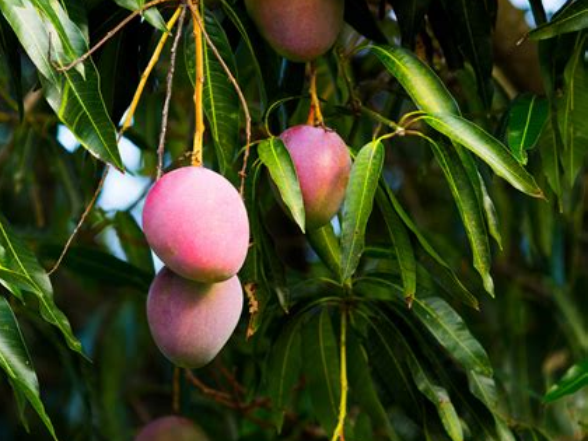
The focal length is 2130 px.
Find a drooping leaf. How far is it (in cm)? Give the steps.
Pixel: (360, 205)
Endpoints: (343, 280), (373, 140)
Size in pixels = sqrt((373 - 343)^2 + (280 - 140)^2) = 143 px
Actual size ≈ 12.1 cm
Depth = focal length * actual size / size in pixels = 2130 * 12.1 / 143 = 180.2 cm
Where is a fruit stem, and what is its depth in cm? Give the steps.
Pixel: (198, 91)
Endpoints: (196, 11), (198, 164)
Size in pixels = sqrt((198 - 196)^2 + (164 - 11)^2) = 153 px
Actual size ≈ 12.5 cm
Depth = focal length * actual size / size in pixels = 2130 * 12.5 / 153 = 174.0 cm
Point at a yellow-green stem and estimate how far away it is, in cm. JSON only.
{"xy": [343, 387], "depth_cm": 205.1}
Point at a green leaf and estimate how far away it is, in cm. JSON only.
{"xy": [46, 45], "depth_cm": 172.4}
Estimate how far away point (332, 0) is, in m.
1.947
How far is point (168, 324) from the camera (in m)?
1.787
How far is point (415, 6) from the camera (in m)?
2.069
